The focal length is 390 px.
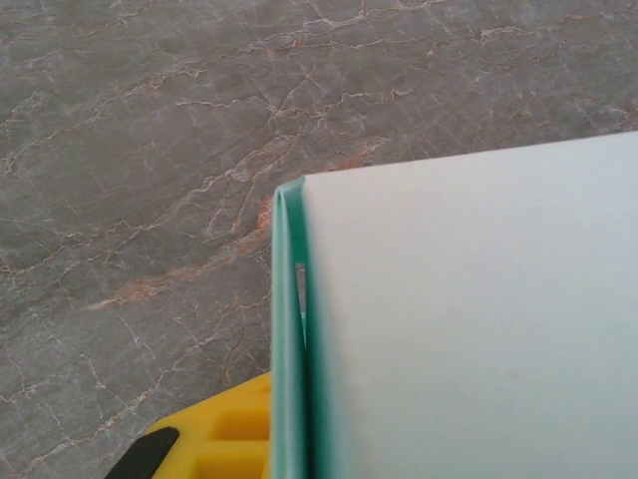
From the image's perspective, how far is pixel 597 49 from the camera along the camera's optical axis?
0.311 metres

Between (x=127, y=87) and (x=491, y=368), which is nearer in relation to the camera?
(x=491, y=368)

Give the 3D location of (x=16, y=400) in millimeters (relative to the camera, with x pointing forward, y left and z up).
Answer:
(172, 132, -71)

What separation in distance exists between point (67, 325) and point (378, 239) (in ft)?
0.577

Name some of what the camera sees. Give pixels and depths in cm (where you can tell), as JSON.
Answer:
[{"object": "bench", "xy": [131, 150], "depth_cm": 21.2}, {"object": "paper box", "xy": [469, 319]}]

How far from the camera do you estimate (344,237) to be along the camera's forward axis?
7.2 cm

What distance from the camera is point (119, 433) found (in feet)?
0.580

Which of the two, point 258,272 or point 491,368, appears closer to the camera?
point 491,368

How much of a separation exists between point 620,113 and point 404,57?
0.177 metres

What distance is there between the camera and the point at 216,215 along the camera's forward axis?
213 millimetres

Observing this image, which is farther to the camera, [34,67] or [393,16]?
[393,16]

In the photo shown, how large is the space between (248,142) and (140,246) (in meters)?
0.084

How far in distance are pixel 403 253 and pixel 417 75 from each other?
0.773ft

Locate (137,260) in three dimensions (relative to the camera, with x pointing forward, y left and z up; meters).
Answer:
(0.198, 0.090, -0.010)

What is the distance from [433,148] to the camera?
253 mm

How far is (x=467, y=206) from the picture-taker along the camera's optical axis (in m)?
0.074

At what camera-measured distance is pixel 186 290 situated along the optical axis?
7.84 inches

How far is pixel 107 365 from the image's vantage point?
0.183 metres
